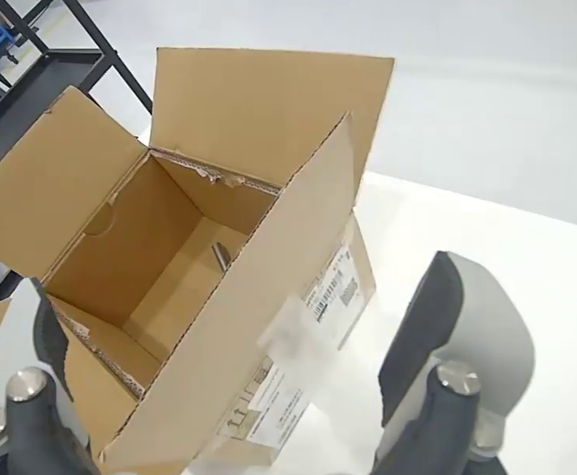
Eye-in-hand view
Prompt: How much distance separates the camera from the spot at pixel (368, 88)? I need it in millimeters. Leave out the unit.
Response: 291

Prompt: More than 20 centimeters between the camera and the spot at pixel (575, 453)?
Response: Yes

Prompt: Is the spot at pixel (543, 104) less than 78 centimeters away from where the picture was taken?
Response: No

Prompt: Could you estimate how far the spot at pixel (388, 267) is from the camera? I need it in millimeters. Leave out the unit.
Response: 459

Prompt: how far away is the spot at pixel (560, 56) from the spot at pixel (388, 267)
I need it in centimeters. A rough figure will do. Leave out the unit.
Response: 130

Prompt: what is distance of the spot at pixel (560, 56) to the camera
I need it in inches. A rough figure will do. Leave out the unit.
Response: 51

